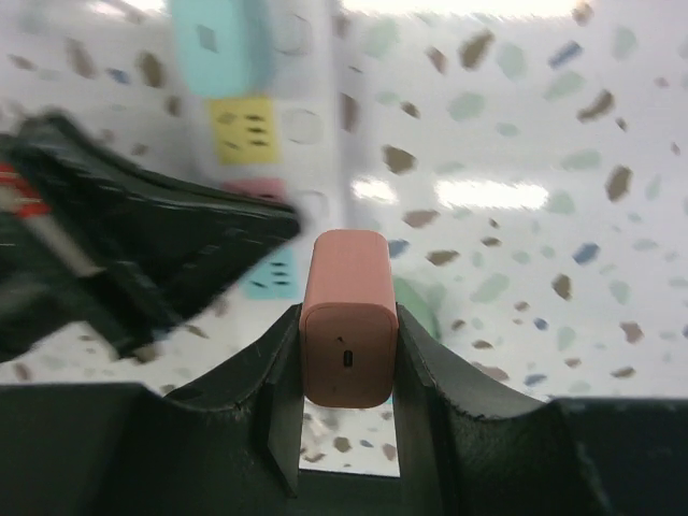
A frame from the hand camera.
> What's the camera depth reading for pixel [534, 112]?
0.230 m
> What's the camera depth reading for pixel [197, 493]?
0.057 m
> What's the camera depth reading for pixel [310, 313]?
0.116 m
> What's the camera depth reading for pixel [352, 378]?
0.126 m
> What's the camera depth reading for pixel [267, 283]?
0.257 m
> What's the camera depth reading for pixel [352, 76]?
0.229 m
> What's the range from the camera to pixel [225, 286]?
0.211 m
